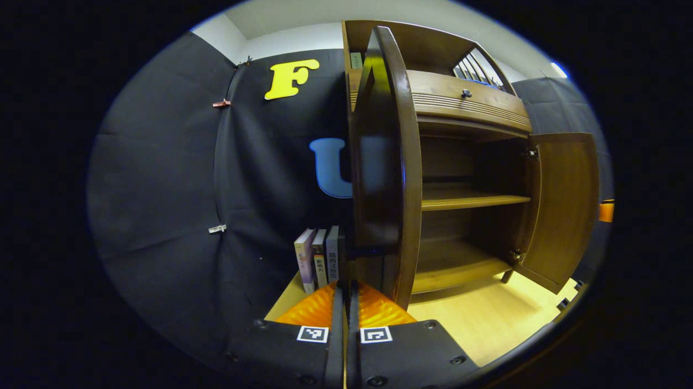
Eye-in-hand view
Compare the spot at pixel 435,83 with the spot at pixel 445,225: which one is closer to the camera? spot at pixel 435,83
what depth is the spot at pixel 421,120 at
I need it in cm. 33.8
How far does the camera sit from the spot at pixel 410,235? I need it in cm. 10.9
dist the spot at pixel 278,181 to the spot at pixel 421,120? I need it in cm. 68.5
What's nearer the camera in this picture, the spot at pixel 337,197 or the spot at pixel 447,289? spot at pixel 447,289
Guess how far the spot at pixel 278,181 is from the lens. I need it in cm. 80.0
Report the point-to-point distance between the spot at pixel 435,83 and the spot at pixel 445,225. I need it in cm. 67.8
